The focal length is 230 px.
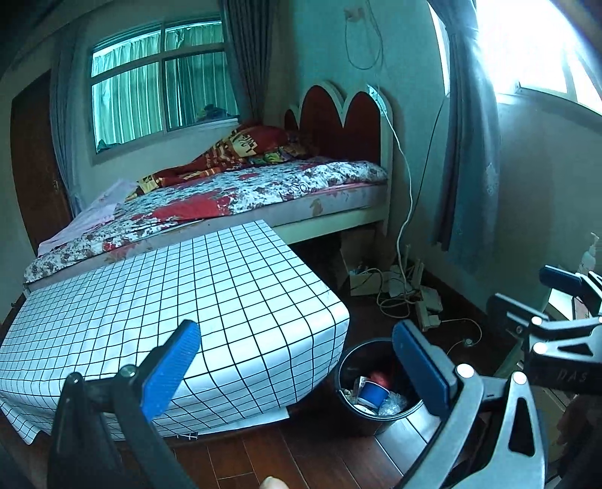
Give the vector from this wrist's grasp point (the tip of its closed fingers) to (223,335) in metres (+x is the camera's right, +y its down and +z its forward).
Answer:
(-0.121, 0.101, 0.235)

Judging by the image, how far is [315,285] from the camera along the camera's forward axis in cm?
45.9

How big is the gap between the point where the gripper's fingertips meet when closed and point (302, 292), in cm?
31.8

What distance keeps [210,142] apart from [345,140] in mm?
1342

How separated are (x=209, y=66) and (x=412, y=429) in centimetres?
328.3

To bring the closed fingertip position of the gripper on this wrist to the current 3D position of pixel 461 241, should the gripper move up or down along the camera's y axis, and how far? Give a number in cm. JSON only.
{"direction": "up", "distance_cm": 8.7}

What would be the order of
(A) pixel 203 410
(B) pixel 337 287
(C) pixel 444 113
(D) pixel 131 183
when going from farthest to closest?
(D) pixel 131 183, (B) pixel 337 287, (C) pixel 444 113, (A) pixel 203 410

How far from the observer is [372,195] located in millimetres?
1070

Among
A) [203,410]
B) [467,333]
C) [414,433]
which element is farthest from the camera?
[467,333]

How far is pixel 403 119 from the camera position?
2.908ft

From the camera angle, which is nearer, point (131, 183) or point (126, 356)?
point (126, 356)

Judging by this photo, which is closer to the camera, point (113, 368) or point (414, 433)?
point (113, 368)

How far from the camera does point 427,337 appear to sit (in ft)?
2.54

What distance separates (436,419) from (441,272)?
0.68 metres

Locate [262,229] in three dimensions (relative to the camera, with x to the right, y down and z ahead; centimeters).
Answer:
(-10.1, -8.7, 73.3)

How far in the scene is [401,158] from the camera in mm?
982

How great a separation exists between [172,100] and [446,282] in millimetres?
2923

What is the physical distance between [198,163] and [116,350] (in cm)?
163.0

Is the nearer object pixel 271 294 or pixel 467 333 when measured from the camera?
pixel 271 294

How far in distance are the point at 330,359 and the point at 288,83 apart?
2326 millimetres

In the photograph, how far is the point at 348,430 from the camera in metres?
0.53

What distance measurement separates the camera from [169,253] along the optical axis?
665mm

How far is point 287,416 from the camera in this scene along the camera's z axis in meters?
0.52

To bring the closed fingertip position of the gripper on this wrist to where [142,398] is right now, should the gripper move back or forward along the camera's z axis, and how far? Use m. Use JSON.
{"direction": "back", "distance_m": 0.075}

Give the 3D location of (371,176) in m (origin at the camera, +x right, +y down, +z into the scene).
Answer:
(0.372, -0.383, 1.017)

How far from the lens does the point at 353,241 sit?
3.947 ft

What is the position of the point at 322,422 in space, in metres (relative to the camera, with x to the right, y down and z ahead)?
(0.087, 0.507, 0.567)
